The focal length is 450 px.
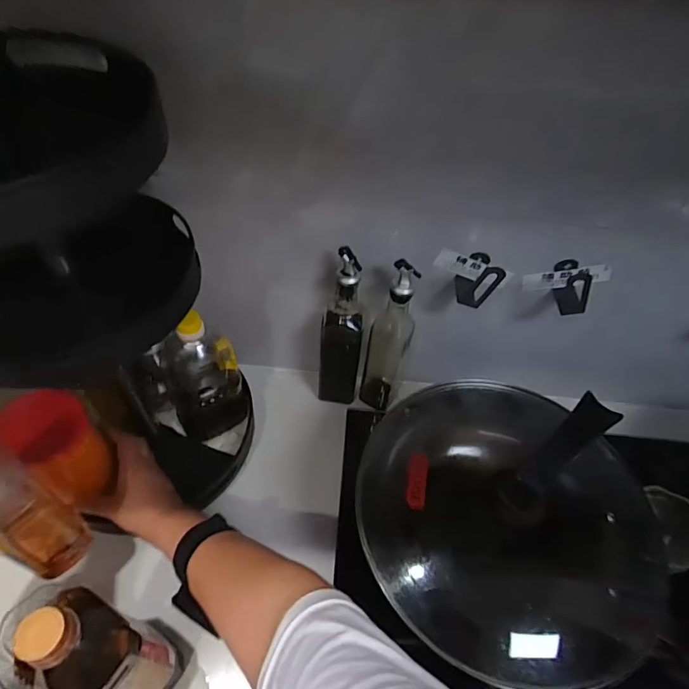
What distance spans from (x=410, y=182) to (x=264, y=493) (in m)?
0.499

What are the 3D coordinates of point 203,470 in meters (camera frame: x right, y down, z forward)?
(-0.207, 0.186, 0.659)

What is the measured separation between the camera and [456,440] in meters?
0.628

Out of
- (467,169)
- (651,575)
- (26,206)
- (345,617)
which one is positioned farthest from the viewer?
(467,169)

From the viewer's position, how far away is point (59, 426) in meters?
0.474

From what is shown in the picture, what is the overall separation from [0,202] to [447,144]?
0.505 meters

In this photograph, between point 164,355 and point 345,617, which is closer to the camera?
point 345,617

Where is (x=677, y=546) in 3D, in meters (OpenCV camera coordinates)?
(0.427, 0.258, 0.571)

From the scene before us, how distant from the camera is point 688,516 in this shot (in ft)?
1.850

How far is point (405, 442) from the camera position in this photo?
544mm

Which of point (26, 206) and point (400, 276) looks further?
point (400, 276)

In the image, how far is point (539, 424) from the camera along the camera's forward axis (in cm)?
58.3

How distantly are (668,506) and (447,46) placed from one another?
0.943 meters

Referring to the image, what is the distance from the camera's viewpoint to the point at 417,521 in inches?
24.32

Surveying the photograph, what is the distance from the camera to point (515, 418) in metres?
0.623

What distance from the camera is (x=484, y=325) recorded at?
0.708 meters

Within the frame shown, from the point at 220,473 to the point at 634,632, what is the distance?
541mm

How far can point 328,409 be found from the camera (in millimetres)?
735

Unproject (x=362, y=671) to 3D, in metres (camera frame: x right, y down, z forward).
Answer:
(0.011, 0.196, 0.267)

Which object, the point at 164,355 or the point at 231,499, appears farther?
the point at 231,499

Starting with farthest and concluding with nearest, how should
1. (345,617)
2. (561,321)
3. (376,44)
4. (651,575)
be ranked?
1. (376,44)
2. (561,321)
3. (651,575)
4. (345,617)

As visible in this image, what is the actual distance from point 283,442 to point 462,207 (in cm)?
43.0

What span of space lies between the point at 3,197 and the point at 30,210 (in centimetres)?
1.8
